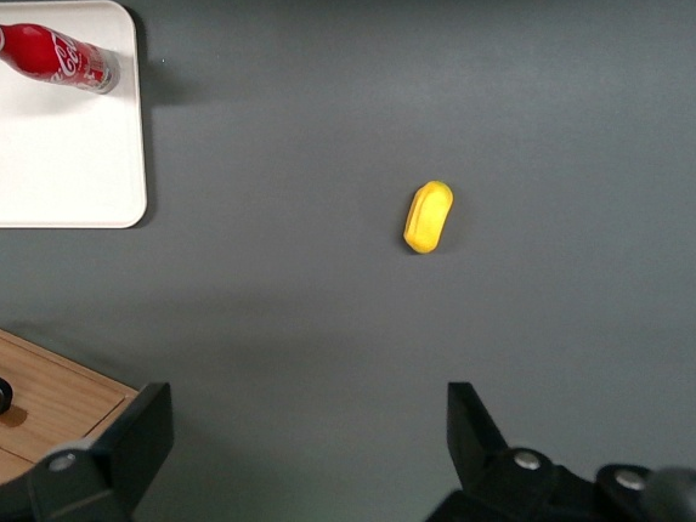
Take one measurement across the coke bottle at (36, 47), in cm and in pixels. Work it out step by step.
Physical span ≈ 5.0 cm
Opposite edges: (26, 76), (45, 27)
Apparent span = √((45 − 26)² + (76 − 27)²) = 53 px
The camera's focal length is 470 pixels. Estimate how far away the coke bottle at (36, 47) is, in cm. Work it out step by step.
Distance = focal length × physical span ÷ apparent span = 470 × 5.0 ÷ 53 = 44.3 cm
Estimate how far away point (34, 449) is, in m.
0.481
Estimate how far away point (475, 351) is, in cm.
59.4
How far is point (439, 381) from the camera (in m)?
0.602
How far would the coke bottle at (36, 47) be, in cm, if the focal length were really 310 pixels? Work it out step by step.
Distance = focal length × physical span ÷ apparent span = 310 × 5.0 ÷ 53 = 29.2 cm
